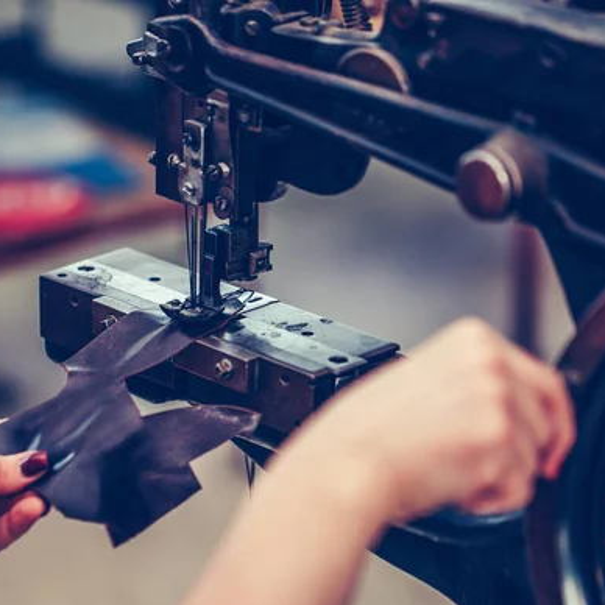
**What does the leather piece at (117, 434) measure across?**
0.11 m.

